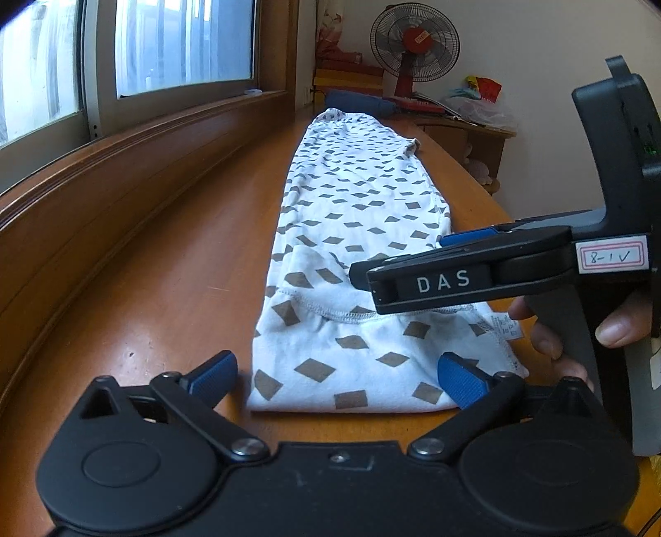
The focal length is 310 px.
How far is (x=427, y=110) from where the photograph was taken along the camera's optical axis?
1.206 m

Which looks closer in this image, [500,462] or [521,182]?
[500,462]

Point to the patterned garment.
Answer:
(355,214)

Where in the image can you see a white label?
(612, 257)

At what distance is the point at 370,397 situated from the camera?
0.146 metres

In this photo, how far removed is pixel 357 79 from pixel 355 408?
4.628 feet

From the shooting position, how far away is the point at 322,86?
3.847ft

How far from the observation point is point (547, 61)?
1016 millimetres

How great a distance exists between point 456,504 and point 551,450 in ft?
0.087

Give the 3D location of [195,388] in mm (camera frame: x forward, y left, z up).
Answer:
(92, 49, -36)

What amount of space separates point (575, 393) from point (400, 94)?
1496 mm

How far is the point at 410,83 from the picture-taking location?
117.5cm

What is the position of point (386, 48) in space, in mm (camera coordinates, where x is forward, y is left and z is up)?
(1041, -213, 1023)

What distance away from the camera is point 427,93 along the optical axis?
4.193 ft

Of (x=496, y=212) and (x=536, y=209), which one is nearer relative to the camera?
(x=496, y=212)

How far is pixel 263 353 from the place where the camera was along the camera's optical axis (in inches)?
6.15

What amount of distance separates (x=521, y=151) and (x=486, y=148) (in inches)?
9.72

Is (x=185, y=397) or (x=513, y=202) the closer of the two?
(x=185, y=397)

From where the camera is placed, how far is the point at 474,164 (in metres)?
1.459
